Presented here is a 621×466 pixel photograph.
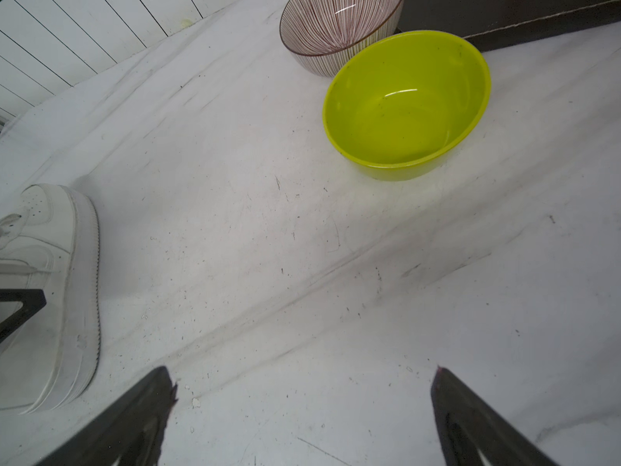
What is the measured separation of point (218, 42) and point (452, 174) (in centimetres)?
39.3

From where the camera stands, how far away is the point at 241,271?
25.2 cm

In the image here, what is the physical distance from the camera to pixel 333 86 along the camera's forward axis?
0.714 feet

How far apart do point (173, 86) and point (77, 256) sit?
0.882ft

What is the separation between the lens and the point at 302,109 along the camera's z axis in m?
0.29

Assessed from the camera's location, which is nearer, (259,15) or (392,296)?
(392,296)

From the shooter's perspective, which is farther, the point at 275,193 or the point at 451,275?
the point at 275,193

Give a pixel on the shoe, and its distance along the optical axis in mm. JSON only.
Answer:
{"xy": [56, 282], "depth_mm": 275}

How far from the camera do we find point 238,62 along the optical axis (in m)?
0.36

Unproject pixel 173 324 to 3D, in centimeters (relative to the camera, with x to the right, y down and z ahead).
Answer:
(-13.8, 8.5, 25.7)

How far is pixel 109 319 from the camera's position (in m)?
0.29

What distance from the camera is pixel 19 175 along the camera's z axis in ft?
1.59

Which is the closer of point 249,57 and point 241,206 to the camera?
point 241,206

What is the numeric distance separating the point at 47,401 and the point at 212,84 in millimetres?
388

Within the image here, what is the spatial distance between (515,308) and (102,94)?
0.67m

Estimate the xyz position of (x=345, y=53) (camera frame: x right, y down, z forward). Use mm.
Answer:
(29, -141, 219)

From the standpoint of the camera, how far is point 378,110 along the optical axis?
0.24m

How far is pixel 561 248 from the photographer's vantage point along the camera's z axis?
0.18m
